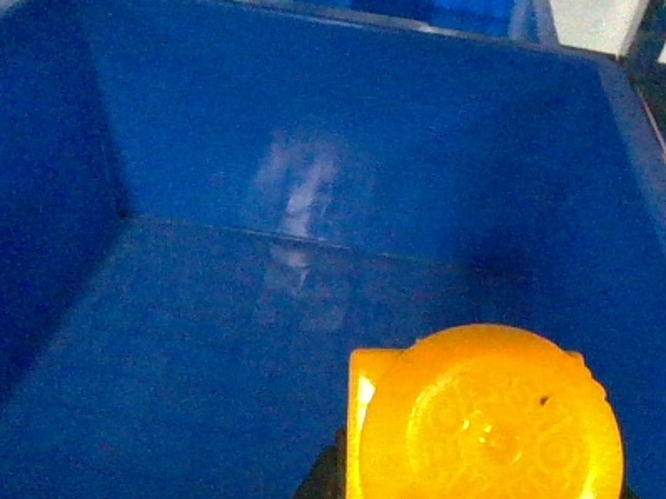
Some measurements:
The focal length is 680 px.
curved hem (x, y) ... not in frame
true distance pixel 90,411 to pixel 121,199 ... 7 in
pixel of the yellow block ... 484,483
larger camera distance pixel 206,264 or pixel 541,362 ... pixel 206,264
